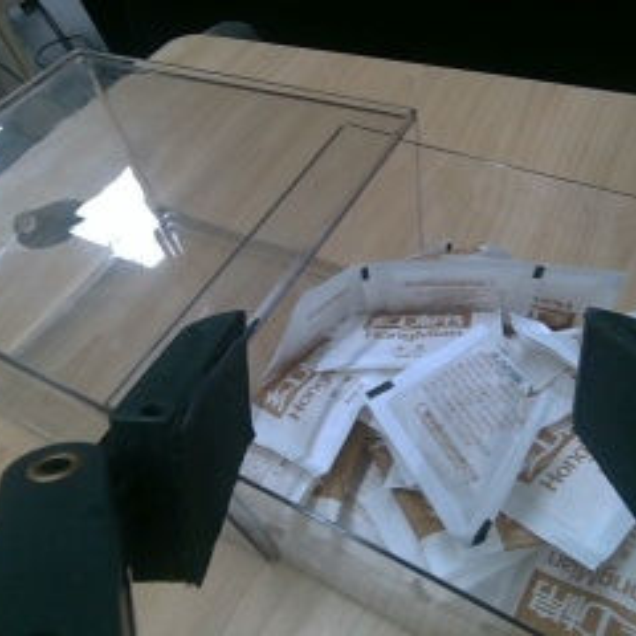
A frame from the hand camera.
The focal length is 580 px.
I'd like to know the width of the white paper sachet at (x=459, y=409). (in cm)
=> 4.6 centimeters
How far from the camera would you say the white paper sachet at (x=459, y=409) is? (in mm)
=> 182 millimeters
